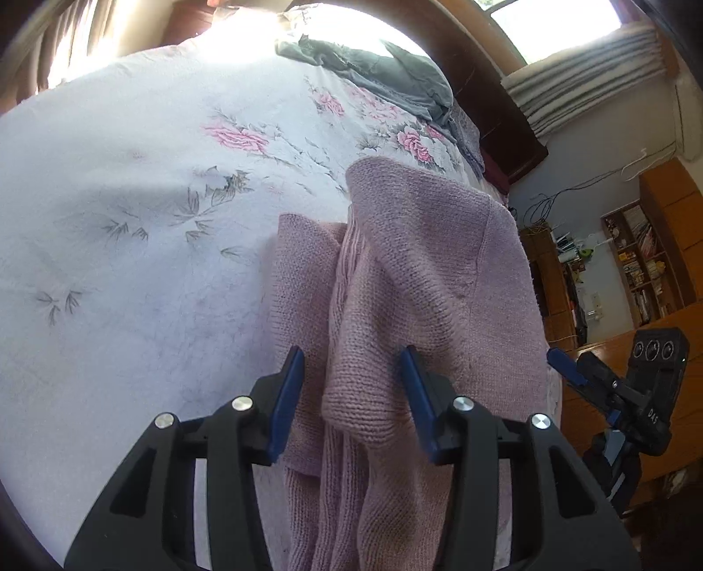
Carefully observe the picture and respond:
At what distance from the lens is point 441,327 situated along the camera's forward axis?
126mm

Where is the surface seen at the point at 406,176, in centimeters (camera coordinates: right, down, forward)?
(3.0, -6.4, 14.2)

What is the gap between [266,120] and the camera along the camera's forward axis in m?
0.377

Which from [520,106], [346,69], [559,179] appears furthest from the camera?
[559,179]

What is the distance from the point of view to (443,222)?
0.498ft

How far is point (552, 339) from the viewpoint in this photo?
163.5cm

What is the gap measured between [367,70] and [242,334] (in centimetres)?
94.8

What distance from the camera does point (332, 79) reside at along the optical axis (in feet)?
2.030

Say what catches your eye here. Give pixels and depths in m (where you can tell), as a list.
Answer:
- wooden bookshelf (642, 259)
- pink knitted sweater (422, 281): 0.126 m
- grey garment (374, 70): 0.708 m
- bed (132, 246): 0.137 m
- dark wooden headboard (497, 106): 1.159 m

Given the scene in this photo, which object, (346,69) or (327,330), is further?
(346,69)

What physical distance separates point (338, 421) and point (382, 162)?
13.1 centimetres

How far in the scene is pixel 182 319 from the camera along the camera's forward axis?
140 mm

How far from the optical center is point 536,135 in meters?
1.238

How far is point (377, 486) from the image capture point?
0.310 ft

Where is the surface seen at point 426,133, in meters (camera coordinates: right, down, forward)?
(0.259, -0.552, 0.822)

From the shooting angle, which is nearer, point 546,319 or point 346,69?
point 346,69

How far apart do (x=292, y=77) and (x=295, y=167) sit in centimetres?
39.9
